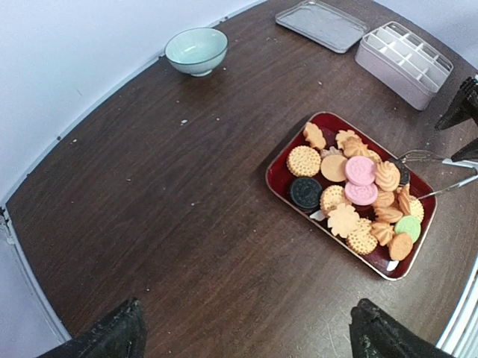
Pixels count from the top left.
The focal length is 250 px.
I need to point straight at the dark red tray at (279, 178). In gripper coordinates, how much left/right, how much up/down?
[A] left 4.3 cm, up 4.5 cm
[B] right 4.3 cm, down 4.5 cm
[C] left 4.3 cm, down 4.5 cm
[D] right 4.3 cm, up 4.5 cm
[B] right 4.3 cm, down 4.5 cm
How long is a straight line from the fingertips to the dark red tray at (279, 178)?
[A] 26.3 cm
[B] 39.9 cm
[A] 26.3 cm
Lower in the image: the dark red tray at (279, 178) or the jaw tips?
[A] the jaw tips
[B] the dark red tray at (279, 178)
[A] the jaw tips
